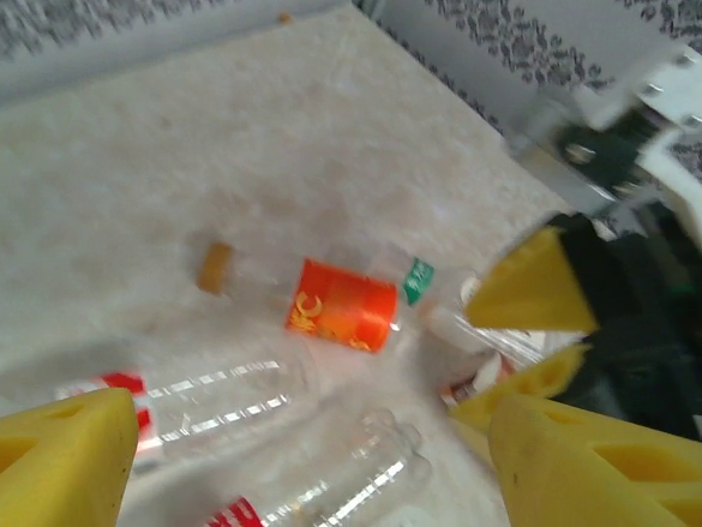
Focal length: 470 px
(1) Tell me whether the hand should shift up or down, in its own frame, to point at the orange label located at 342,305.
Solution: Down
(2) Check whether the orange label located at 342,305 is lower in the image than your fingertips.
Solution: No
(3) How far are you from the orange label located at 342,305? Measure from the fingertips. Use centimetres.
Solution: Around 25.5 cm
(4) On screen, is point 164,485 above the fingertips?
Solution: No
